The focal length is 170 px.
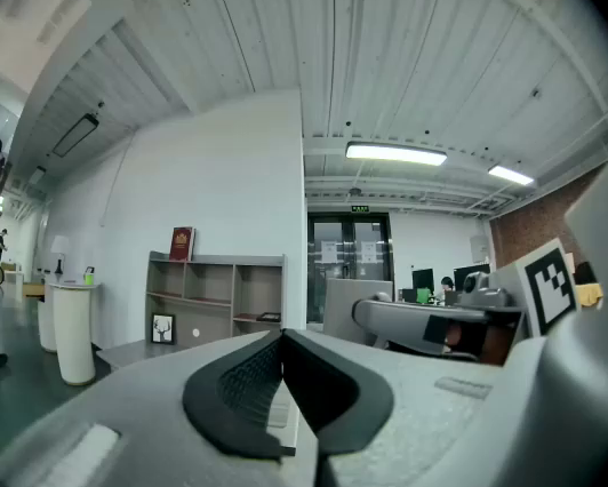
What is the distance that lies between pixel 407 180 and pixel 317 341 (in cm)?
310.8

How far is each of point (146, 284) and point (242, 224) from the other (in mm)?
730

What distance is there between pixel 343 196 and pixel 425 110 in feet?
6.28

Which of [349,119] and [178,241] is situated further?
[349,119]

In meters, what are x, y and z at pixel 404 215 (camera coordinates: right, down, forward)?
(2.065, -0.577, 3.332)

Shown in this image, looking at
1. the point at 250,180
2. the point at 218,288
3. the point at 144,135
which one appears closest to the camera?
the point at 218,288

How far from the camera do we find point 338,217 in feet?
11.23

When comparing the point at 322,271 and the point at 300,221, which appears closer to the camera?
the point at 300,221

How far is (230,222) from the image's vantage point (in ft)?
3.32

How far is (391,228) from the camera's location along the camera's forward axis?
329.6cm

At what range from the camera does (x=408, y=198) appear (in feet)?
10.27

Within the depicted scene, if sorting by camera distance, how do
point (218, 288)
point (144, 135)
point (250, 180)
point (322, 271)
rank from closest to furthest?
point (218, 288) → point (250, 180) → point (144, 135) → point (322, 271)

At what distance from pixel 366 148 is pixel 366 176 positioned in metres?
1.17

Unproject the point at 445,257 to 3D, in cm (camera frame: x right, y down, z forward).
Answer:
(295.8, 28.4, 312.3)

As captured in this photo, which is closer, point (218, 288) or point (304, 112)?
point (218, 288)

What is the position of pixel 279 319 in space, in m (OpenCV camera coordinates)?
(-0.120, 0.388, 0.825)

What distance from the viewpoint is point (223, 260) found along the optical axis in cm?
86.5

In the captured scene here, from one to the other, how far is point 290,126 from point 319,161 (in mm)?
1289

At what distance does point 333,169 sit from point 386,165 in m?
0.79

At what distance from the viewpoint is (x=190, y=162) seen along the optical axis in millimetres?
1132

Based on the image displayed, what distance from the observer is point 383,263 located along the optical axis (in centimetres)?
324.0

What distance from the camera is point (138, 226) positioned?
1.05m

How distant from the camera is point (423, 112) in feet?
4.63
